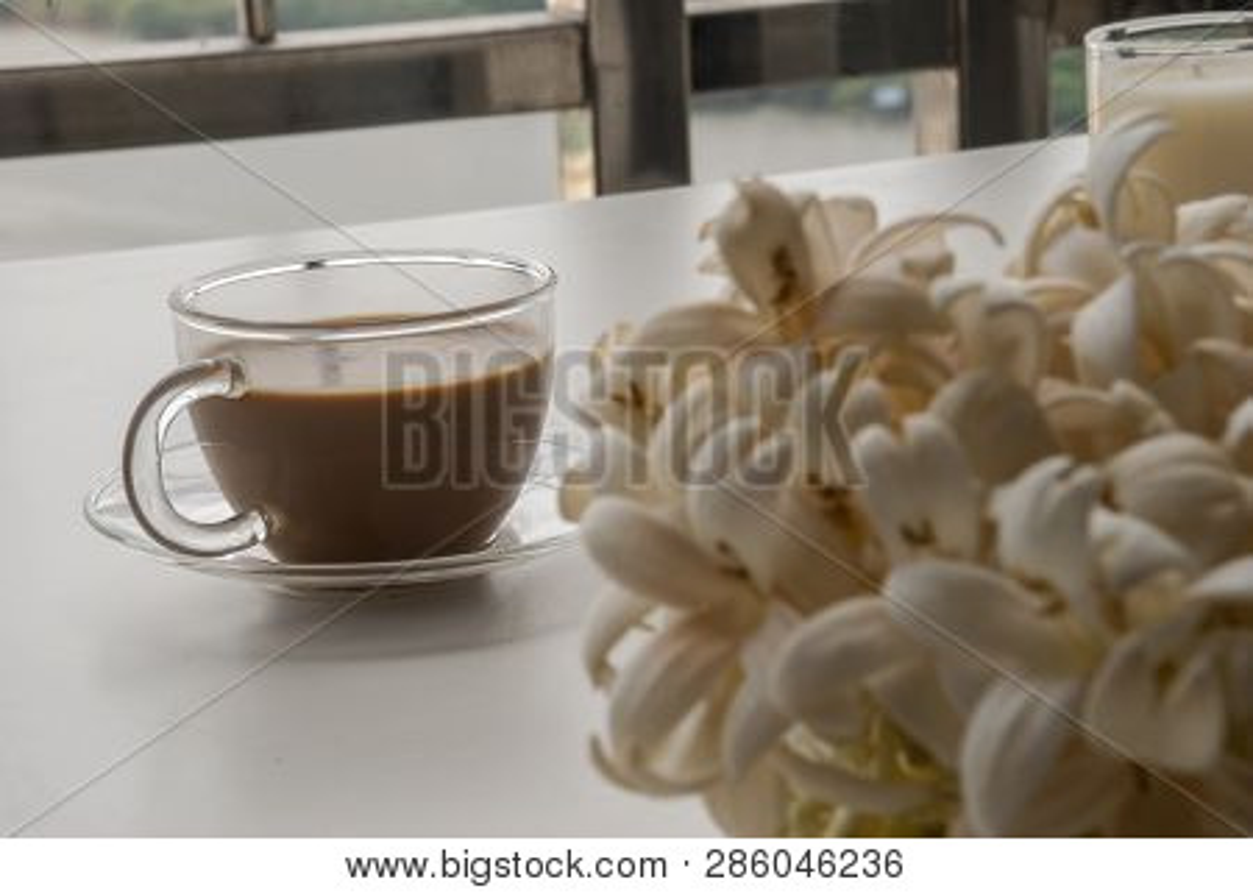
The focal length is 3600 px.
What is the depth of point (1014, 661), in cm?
57.8
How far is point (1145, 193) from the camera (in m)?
0.672
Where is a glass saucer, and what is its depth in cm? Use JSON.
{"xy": [335, 580], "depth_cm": 79.6}
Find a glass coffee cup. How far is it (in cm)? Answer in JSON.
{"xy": [352, 402], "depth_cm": 80.4}
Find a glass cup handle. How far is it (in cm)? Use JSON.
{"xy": [154, 463], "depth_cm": 80.8}
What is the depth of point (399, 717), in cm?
74.9
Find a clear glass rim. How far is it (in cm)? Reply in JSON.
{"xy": [363, 327], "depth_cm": 80.2}
